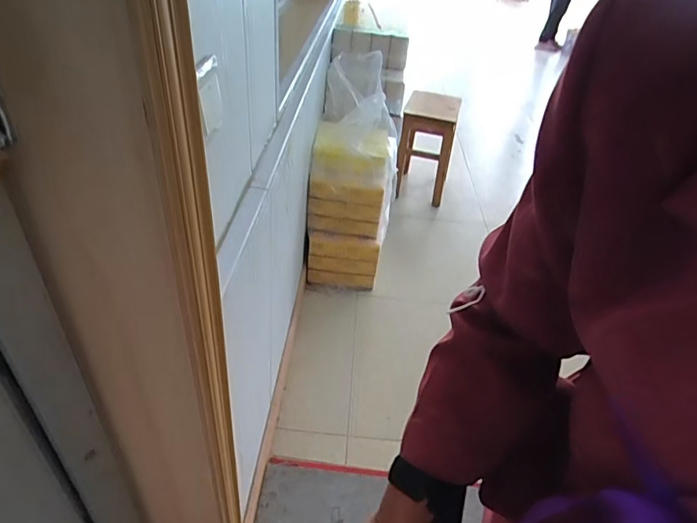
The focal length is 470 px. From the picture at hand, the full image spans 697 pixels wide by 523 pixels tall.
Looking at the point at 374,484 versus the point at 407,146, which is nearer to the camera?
the point at 374,484

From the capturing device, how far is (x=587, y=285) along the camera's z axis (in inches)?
9.36

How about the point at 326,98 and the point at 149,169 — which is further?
the point at 326,98

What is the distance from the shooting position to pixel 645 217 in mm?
202

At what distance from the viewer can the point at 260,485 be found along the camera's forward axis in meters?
1.203

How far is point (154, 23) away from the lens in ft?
1.108

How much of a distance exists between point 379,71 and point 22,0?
1707 mm

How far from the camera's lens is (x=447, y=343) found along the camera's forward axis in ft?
1.300

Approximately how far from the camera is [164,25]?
35.3cm

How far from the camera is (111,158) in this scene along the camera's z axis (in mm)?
402

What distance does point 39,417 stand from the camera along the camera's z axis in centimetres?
49.5

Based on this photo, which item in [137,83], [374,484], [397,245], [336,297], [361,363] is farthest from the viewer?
[397,245]

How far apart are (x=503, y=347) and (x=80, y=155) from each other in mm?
384

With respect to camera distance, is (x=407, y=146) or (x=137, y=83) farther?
(x=407, y=146)

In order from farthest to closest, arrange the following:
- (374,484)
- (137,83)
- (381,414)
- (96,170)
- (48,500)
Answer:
(381,414), (374,484), (48,500), (96,170), (137,83)

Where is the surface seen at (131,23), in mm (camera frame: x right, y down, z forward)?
(-151, -165, 330)

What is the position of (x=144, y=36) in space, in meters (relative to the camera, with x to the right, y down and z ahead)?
(-0.146, -0.161, 0.340)

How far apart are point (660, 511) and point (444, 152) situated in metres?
2.272

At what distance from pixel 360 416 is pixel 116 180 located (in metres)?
1.153

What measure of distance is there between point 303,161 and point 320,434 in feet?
2.908

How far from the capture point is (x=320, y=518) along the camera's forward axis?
1.154m

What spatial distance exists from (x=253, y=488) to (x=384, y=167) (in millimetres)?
1125

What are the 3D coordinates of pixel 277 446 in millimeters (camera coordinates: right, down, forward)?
(-196, 511, 1315)
